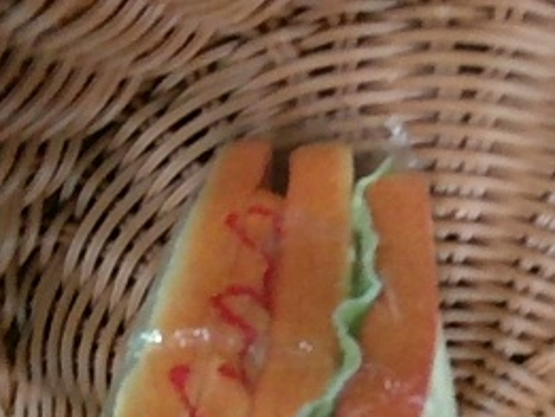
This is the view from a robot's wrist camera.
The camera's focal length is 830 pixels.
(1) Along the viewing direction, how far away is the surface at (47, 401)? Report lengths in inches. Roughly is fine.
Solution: around 8 in
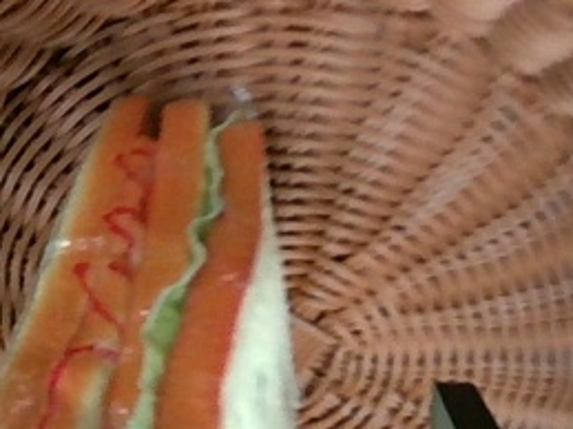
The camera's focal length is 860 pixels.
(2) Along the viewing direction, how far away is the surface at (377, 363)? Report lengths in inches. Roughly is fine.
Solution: around 11 in
